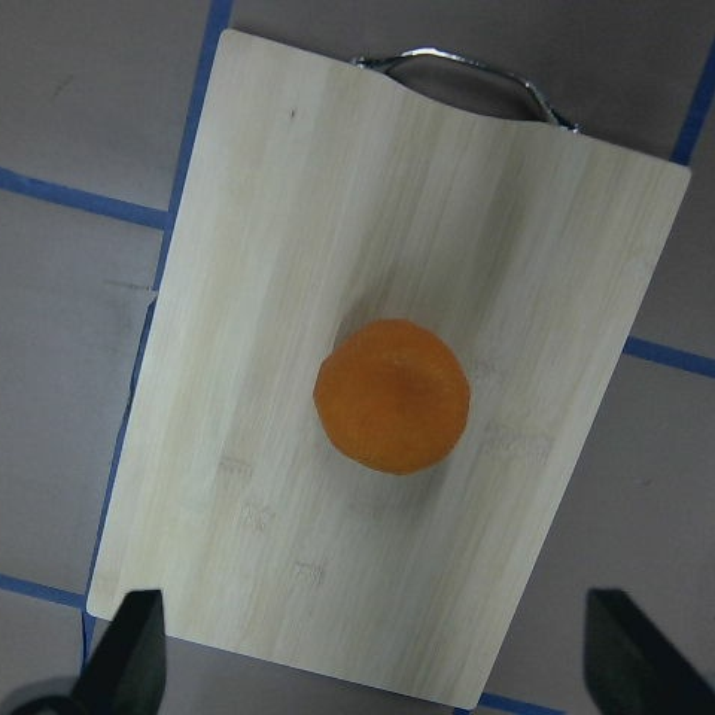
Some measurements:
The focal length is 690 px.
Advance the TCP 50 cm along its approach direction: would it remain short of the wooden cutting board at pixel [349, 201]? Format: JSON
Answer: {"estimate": false}
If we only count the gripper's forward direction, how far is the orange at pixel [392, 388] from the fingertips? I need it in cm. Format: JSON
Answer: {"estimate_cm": 14.3}
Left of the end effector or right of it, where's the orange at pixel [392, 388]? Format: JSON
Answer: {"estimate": "right"}
